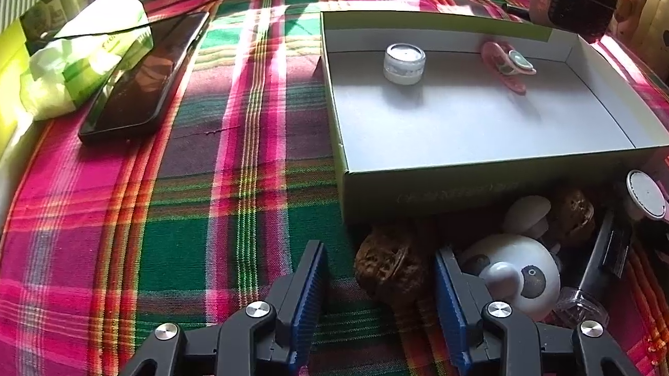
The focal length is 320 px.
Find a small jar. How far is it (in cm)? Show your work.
Pixel: (404, 62)
Edge pixels: (383, 62), (423, 66)
Span in pixels = sqrt((423 - 383)^2 + (66 - 62)^2) = 40 px
Real span: about 2.6 cm
Distance = focal length * real span / span in pixels = 320 * 2.6 / 40 = 20.8 cm
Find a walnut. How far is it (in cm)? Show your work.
Pixel: (393, 268)
Edge pixels: (359, 284), (422, 248)
Span in pixels = sqrt((422 - 359)^2 + (284 - 248)^2) = 73 px
Real span: about 2.6 cm
Distance = focal length * real span / span in pixels = 320 * 2.6 / 73 = 11.4 cm
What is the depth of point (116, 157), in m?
0.146
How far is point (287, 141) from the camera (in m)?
0.166
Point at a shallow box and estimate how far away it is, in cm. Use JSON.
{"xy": [450, 141], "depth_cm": 17.5}
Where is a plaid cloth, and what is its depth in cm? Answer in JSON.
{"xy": [125, 237], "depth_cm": 11.7}
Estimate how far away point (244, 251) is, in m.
0.124
